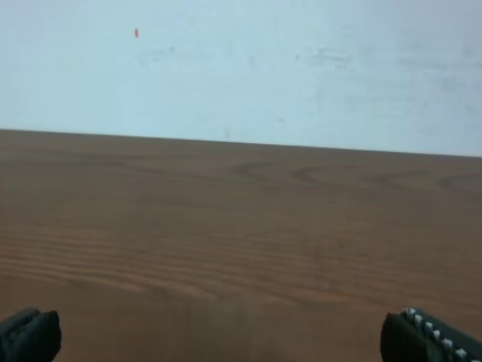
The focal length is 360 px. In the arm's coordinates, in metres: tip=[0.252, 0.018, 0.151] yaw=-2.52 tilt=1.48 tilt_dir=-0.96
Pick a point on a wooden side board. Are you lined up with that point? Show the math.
Wooden side board: pixel (222, 258)
Spot straight below the gripper: below the image
Offset right in the image: about 0.006 m
Offset up in the image: about 0.220 m
Image right, in the arm's axes = (cos(yaw), sin(yaw)) = (cos(-2.52), sin(-2.52)) = (-0.813, -0.582)
Image up, in the arm's axes = (-sin(yaw), cos(yaw)) = (0.582, -0.813)
Move = offset right * image right + offset up * image up = 0.006 * (-0.813, -0.582) + 0.220 * (0.582, -0.813) = (0.123, -0.182) m
Goal = tip + move = (0.252, 0.018) + (0.123, -0.182) = (0.375, -0.164) m
Length of the move = sqrt(0.123^2 + (-0.182)^2) = 0.220 m
Lined up (within 0.02 m)? 0.220 >= 0.02, so no
